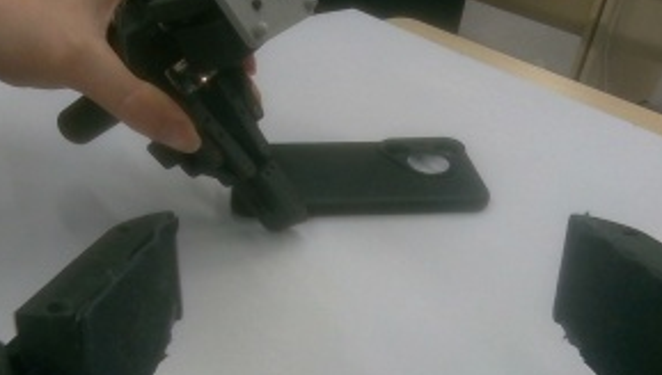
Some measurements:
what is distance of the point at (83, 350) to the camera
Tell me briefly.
I'd estimate 6.3 centimeters.
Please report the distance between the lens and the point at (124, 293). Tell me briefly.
Estimated at 7.3 centimeters.
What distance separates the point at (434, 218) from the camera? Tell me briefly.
Estimated at 32.1 centimeters.
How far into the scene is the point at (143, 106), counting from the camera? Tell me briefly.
About 21.7 centimeters.
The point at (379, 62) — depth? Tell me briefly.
I'd estimate 53.9 centimeters.
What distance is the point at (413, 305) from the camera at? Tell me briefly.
Approximately 25.7 centimeters.
